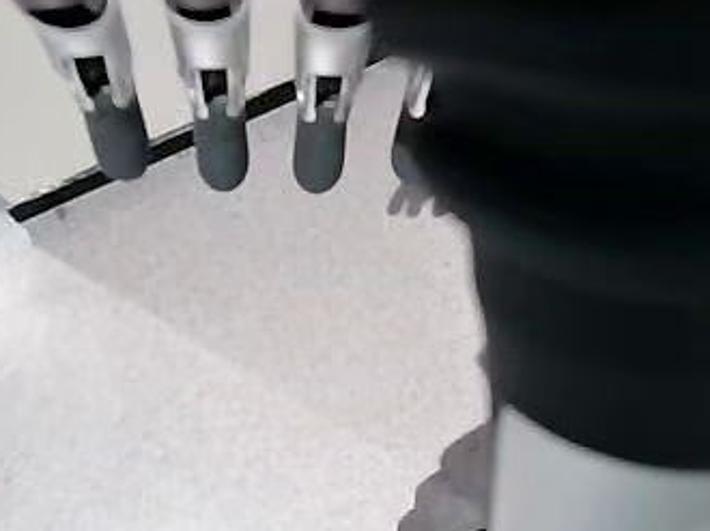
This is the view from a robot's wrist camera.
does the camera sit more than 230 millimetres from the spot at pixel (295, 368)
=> Yes.
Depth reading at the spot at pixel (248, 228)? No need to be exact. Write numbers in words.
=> Six hundred ten millimetres.
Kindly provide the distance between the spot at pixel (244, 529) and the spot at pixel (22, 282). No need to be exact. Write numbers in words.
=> Three hundred seven millimetres.
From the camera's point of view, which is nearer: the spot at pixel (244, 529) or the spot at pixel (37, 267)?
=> The spot at pixel (244, 529).
